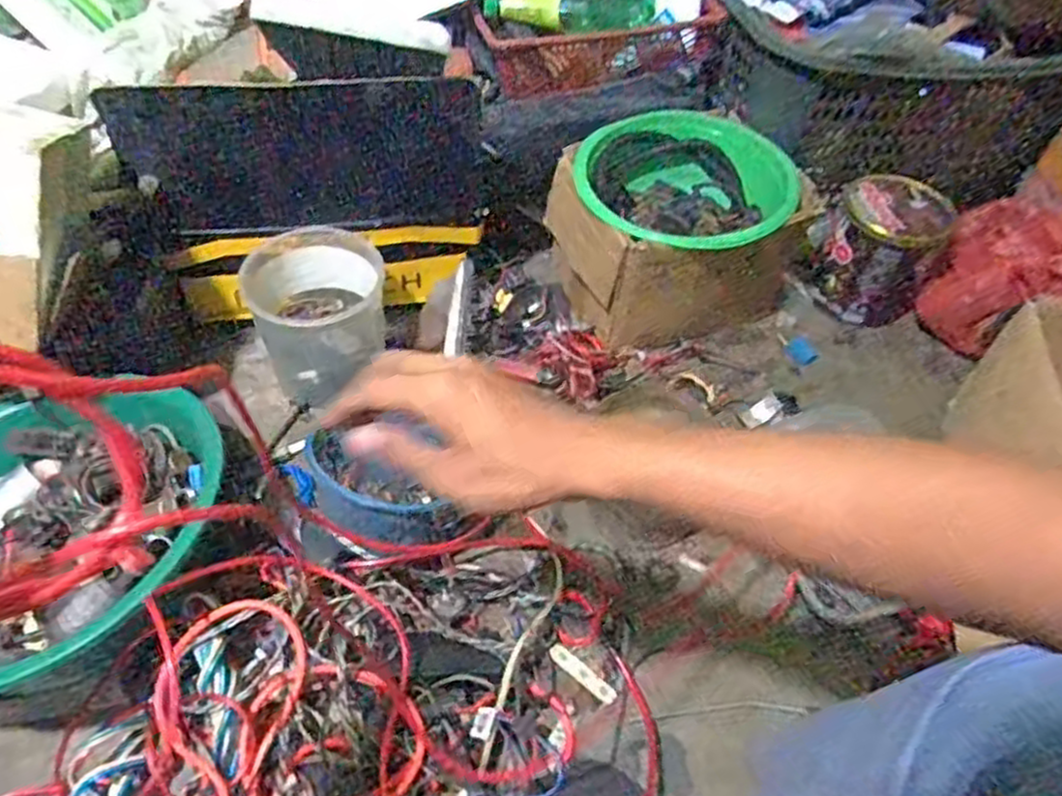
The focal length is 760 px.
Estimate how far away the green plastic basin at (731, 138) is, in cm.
98.1
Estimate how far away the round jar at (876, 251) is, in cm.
102.0
